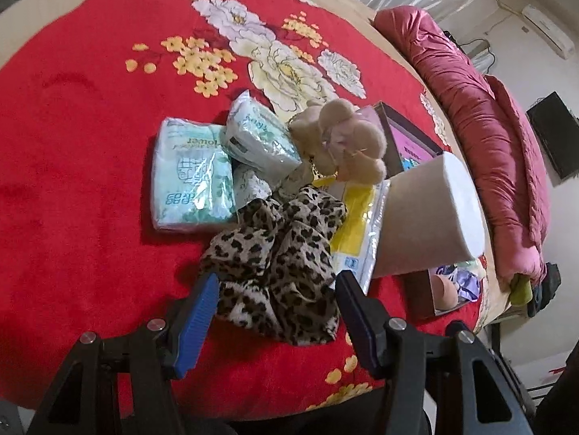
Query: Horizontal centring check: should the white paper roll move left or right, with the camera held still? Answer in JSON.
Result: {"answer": "left"}
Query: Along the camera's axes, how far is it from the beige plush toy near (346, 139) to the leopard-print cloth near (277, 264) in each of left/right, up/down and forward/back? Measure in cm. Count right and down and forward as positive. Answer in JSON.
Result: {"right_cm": -4.8, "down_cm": 7.9, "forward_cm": -3.6}
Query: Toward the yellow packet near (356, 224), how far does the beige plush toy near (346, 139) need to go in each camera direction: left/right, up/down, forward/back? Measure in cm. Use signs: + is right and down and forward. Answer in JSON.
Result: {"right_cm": 0.3, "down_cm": 5.9, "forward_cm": -0.9}
